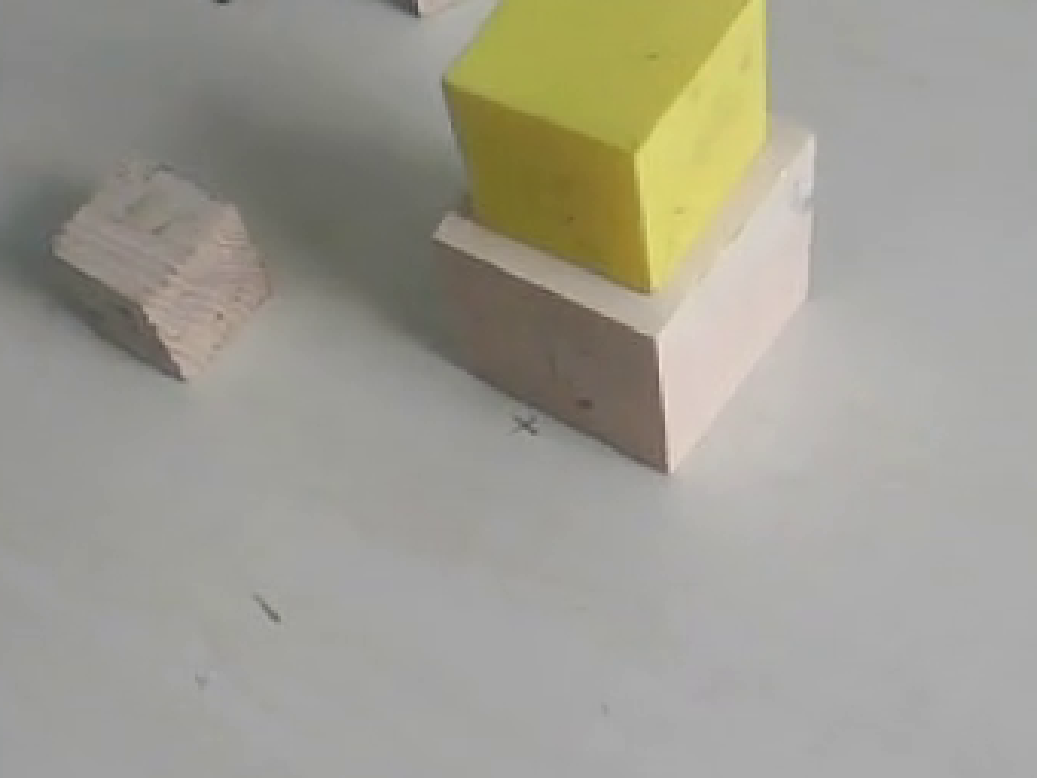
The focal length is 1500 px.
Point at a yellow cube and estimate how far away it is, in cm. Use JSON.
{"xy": [605, 99], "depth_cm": 37.6}
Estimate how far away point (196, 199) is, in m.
0.517
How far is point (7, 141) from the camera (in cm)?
62.3
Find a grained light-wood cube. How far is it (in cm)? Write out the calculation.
Pixel: (632, 367)
Opposite edges: (467, 368), (807, 273)
Span in the image = sqrt((807 - 467)**2 + (368 - 273)**2) = 353 px
Real span ~ 11.2 cm
Depth = focal length * real span / span in the image = 1500 * 11.2 / 353 = 47.6 cm
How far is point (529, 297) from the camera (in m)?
0.442
